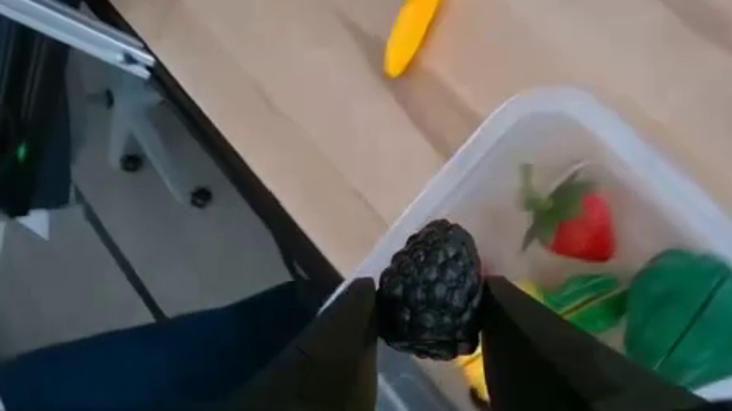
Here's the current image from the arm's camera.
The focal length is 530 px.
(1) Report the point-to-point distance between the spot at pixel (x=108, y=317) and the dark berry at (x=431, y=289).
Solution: The distance is about 248.6 cm.
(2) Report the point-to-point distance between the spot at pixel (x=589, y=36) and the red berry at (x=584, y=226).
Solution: The distance is about 8.3 cm.
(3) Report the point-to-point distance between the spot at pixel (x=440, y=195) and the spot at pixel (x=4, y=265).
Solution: The distance is about 330.4 cm.
